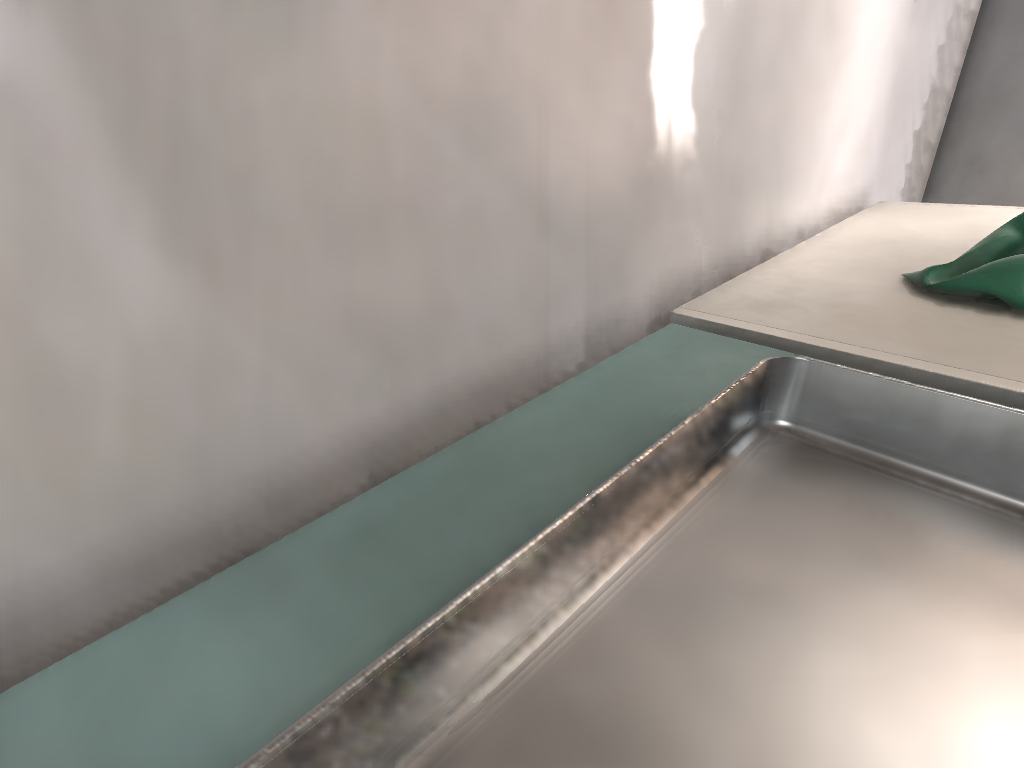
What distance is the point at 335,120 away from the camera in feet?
0.776

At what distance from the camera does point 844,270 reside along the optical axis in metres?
0.533

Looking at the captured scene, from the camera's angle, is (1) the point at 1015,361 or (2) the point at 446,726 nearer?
(2) the point at 446,726

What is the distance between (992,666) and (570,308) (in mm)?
306

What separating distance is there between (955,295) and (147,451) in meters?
0.629

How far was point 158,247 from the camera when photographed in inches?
8.08

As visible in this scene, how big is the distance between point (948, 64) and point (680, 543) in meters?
1.260

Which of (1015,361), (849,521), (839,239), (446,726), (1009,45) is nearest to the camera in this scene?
(446,726)

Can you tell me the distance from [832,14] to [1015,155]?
817 millimetres

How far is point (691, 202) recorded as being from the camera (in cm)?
47.3

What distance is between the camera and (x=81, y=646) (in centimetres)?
23.2

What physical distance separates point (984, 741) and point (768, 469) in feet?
0.416

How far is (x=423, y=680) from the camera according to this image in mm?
145

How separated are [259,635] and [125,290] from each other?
0.153m

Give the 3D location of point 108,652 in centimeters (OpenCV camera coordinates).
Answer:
(-16.4, 10.9, 19.6)

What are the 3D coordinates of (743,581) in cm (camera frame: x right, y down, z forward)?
(9.4, 8.0, 19.6)

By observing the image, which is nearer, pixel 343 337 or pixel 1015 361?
pixel 343 337

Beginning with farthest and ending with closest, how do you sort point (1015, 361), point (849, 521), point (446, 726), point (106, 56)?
point (1015, 361), point (849, 521), point (106, 56), point (446, 726)

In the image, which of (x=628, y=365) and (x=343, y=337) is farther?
(x=628, y=365)

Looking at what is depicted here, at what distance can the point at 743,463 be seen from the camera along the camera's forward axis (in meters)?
0.259

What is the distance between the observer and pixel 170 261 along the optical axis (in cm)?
21.0

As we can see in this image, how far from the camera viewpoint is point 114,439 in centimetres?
21.6

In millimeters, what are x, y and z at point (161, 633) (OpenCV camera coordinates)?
(-146, 104, 202)
